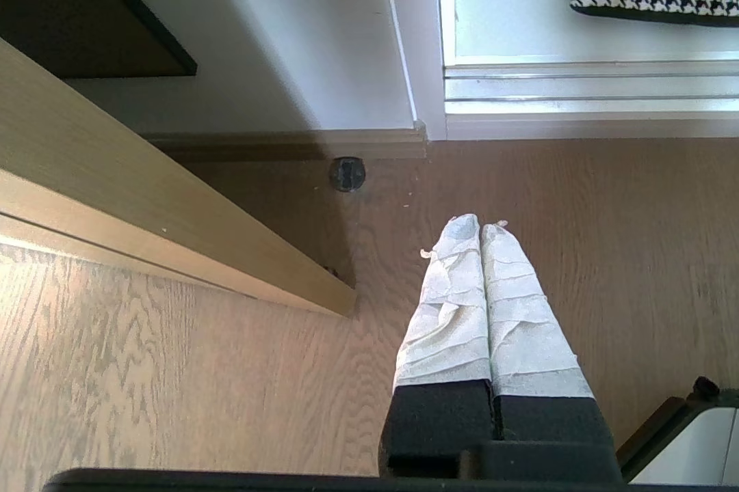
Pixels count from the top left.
Question: I'm curious how wide the small round dark fitting at (348, 173) is.
Answer: 2.4 inches

Question: What's the camera's distance to the light wooden panel at (152, 218)?
Answer: 9.7 inches

Question: Based on this photo, what's the distance between the light wooden panel at (152, 218) and the small round dark fitting at (348, 173)?
Answer: 20.8 inches

Question: What distance is the small round dark fitting at (348, 173) from the camera at?
Answer: 30.0 inches

